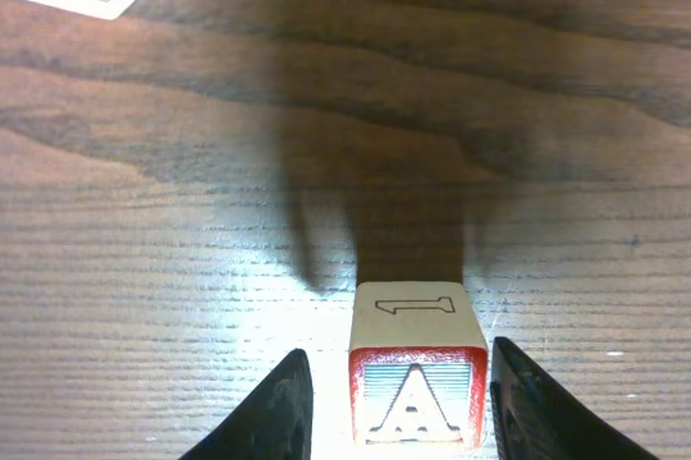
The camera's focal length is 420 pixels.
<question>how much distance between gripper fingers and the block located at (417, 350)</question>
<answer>Approx. 1.6 centimetres</answer>
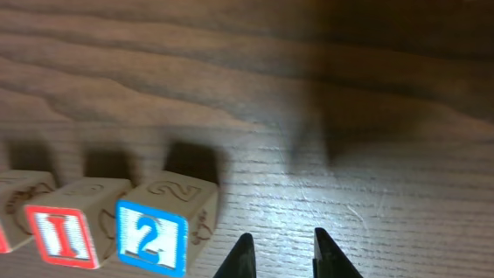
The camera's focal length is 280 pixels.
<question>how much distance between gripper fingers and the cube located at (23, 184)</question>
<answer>Approx. 13.1 centimetres</answer>
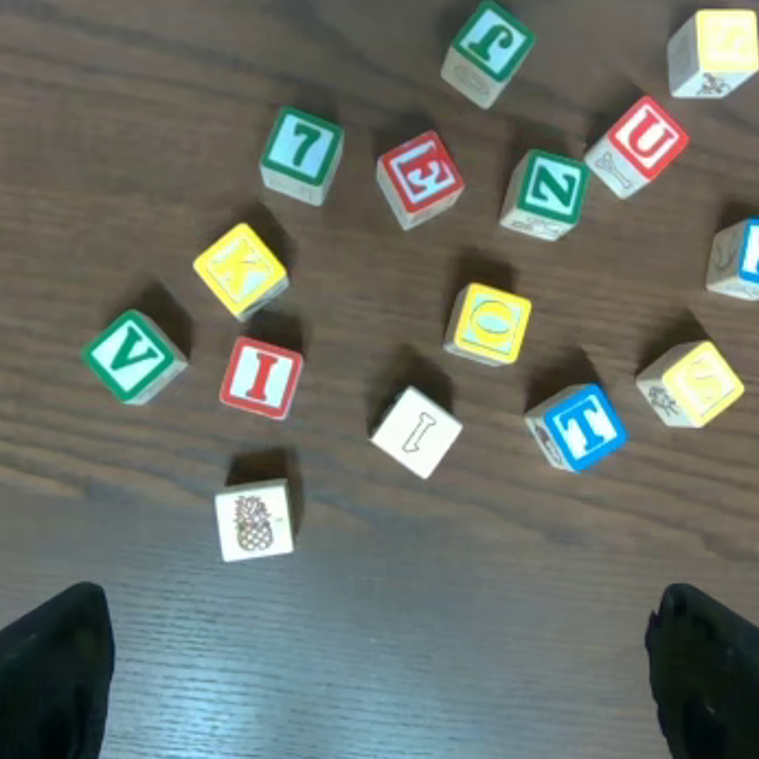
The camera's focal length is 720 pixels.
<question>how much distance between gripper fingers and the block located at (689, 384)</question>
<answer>Approx. 27.3 centimetres</answer>
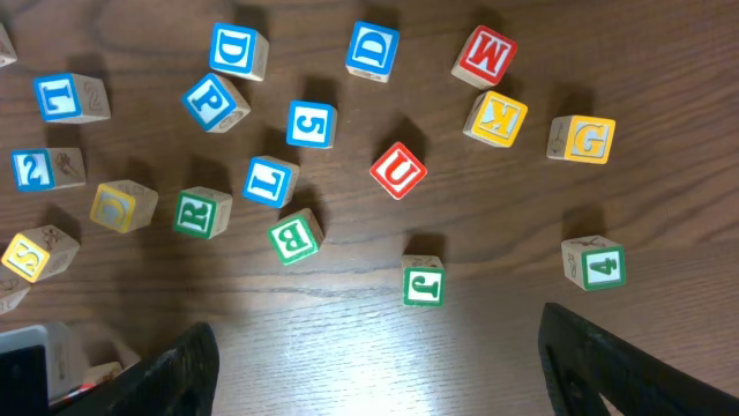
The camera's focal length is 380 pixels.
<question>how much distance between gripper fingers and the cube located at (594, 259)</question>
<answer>Approx. 23.8 centimetres</answer>
